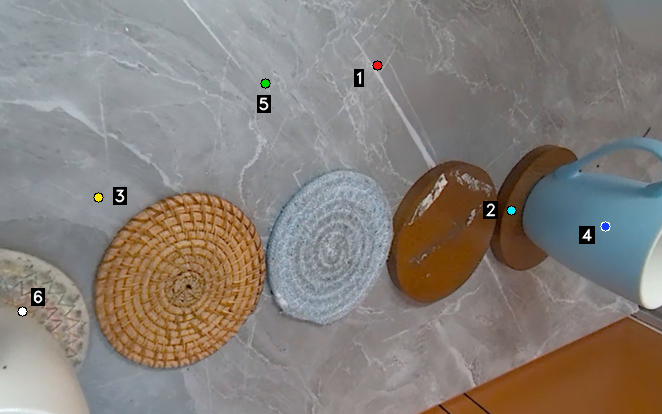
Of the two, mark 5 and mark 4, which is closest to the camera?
Mark 5
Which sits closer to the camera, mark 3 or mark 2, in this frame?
Mark 3
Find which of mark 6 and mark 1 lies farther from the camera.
Mark 1
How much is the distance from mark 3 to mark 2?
Approx. 34.0 cm
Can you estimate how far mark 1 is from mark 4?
Approx. 20.7 cm
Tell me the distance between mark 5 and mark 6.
Approx. 17.5 cm
